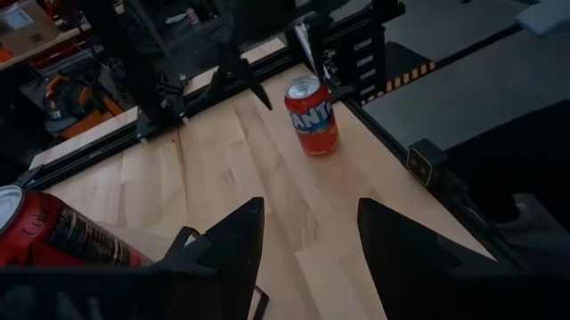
| the point at (449, 132)–the orange soda can at (312, 116) distance | 132 cm. |
| farther from lens, the red can at (53, 236) or the orange soda can at (312, 116) | The orange soda can. |
| the point at (462, 90) observed depth | 162 cm. |
| the point at (449, 132) camera range | 146 cm. |
| estimated depth of the point at (103, 99) | 207 cm. |
| nearer item, the point at (70, 142) vs the point at (186, 43) | The point at (70, 142). |
